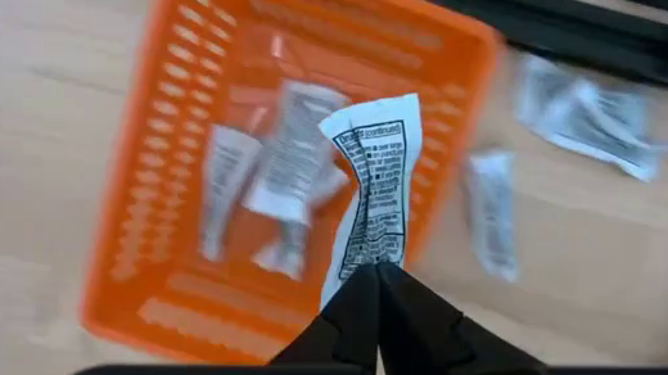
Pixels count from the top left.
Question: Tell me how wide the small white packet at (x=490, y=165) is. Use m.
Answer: 0.018 metres

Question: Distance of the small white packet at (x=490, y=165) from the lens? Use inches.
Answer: 7.3 inches

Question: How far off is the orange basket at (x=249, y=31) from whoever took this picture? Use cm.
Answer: 18.0 centimetres

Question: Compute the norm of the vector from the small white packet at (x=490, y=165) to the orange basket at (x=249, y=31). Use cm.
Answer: 12.1 centimetres

